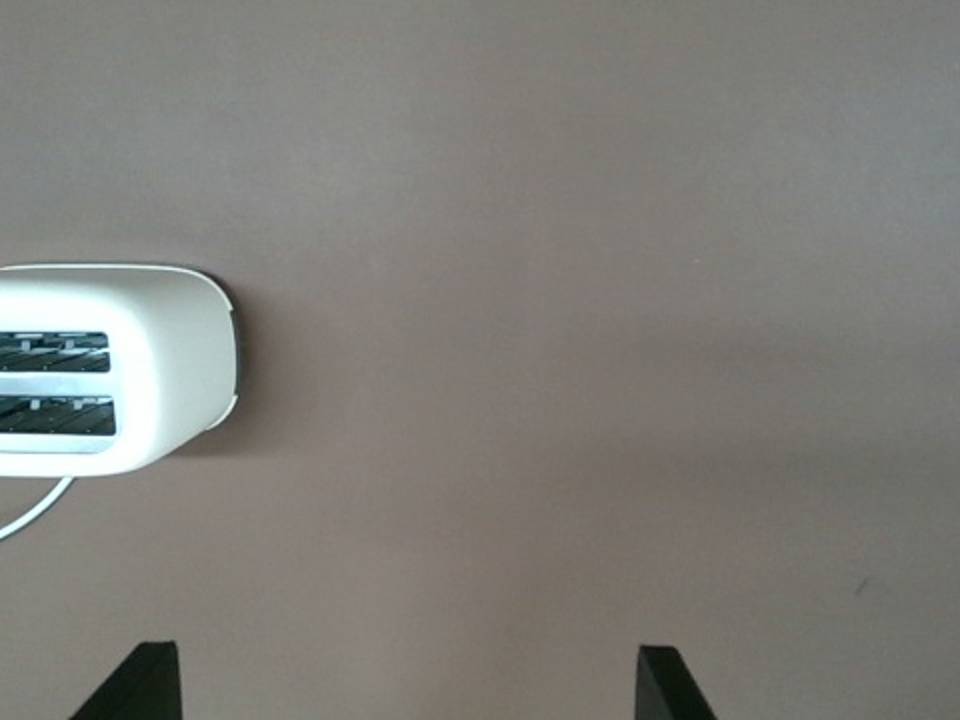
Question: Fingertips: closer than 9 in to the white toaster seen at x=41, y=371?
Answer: no

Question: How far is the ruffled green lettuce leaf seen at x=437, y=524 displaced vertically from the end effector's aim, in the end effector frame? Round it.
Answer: ruffled green lettuce leaf not found

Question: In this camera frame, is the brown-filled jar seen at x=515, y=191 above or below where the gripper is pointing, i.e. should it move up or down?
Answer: not found

